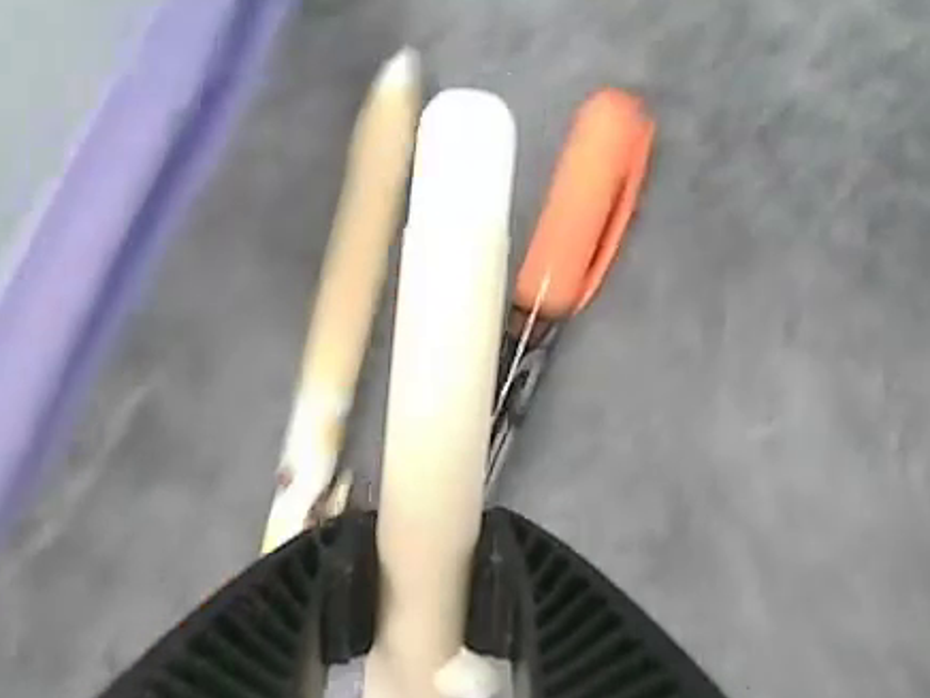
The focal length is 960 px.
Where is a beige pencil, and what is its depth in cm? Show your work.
Location: (348, 274)
Endpoints: (314, 294), (377, 309)
Span in pixels = √((377 − 314)² + (309 − 294)²) = 65 px
Real span ≈ 1.2 cm
Distance = focal length × real span ÷ span in pixels = 960 × 1.2 ÷ 65 = 17.7 cm
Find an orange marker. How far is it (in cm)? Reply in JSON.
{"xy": [585, 199], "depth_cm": 17.7}
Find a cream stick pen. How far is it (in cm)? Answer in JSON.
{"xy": [440, 295], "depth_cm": 12.3}
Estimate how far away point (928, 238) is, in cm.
19.1
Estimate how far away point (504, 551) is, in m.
0.124
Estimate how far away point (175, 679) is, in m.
0.094
